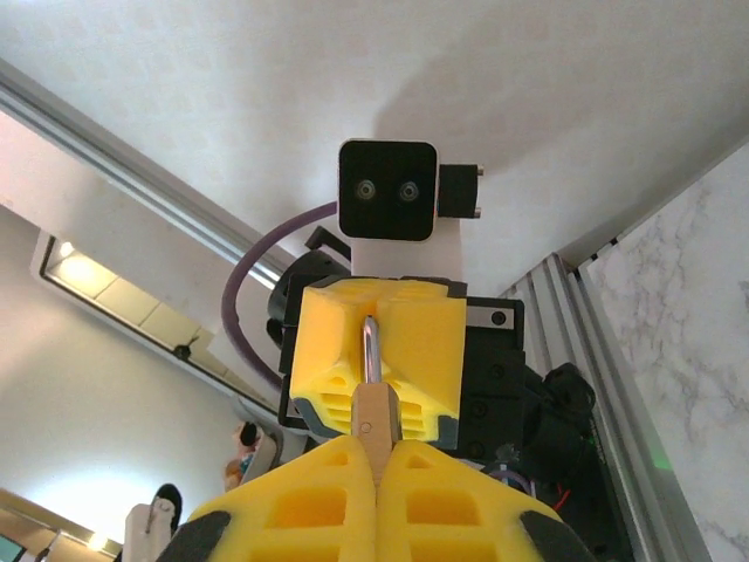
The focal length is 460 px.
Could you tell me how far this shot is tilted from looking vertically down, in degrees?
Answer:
79
